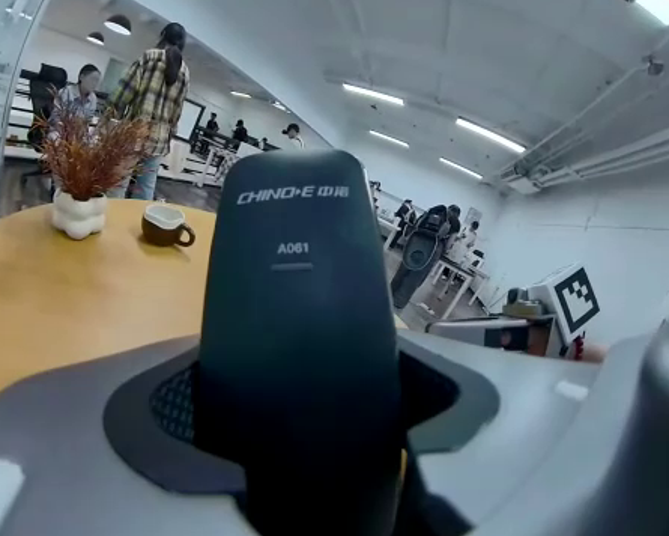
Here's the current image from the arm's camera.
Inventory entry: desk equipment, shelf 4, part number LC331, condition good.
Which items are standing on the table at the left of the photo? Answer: A white vase with a reddish plant, and a brown and white cup
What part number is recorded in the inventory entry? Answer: The recorded part number is LC331.
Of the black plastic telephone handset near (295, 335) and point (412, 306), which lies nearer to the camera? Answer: The black plastic telephone handset near (295, 335) is nearer.
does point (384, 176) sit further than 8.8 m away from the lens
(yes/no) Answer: No
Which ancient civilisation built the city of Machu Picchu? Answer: The Inca civilisation
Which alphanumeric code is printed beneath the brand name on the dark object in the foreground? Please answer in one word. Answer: A061
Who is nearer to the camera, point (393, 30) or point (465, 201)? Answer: Point (393, 30) is in front.
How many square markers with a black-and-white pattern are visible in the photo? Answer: One
